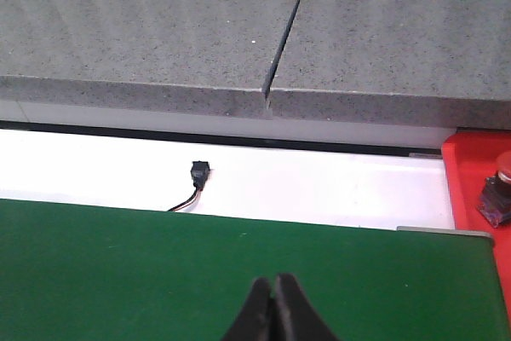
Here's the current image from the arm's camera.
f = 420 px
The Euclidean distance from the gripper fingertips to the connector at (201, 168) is 16in.
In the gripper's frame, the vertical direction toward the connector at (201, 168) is down.
